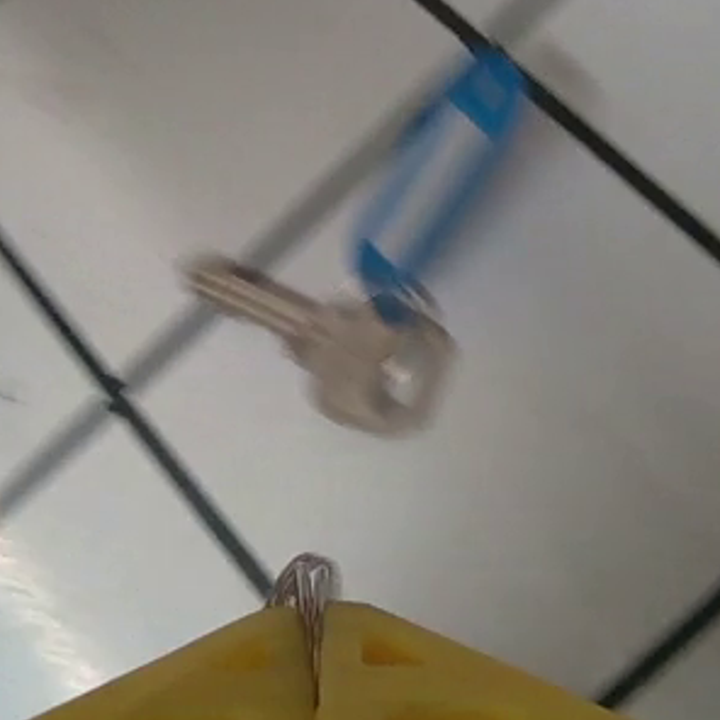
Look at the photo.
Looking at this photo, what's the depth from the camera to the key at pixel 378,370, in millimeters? It's roughly 178 millimeters from the lens.
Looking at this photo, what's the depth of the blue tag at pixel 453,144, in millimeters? It's roughly 170 millimeters from the lens.
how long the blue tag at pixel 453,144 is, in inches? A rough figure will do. Estimated 2 inches.
